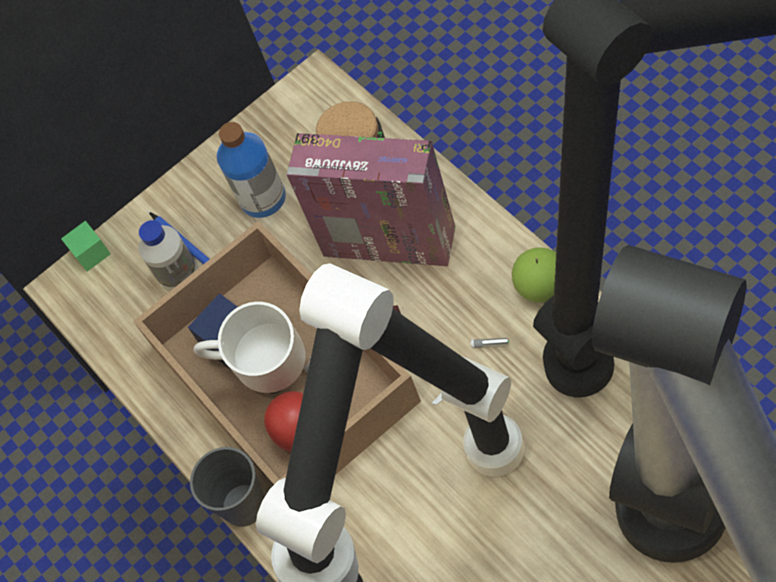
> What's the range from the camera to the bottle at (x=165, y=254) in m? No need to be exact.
about 1.8 m
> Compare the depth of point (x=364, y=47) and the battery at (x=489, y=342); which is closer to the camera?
the battery at (x=489, y=342)
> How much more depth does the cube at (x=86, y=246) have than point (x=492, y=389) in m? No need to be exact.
about 0.4 m
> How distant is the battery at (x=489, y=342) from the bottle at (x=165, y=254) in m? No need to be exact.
about 0.4 m
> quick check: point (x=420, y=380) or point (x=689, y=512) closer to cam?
point (x=689, y=512)
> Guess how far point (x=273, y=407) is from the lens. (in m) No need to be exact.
about 1.7 m
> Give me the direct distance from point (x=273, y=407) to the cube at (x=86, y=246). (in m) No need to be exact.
about 0.4 m
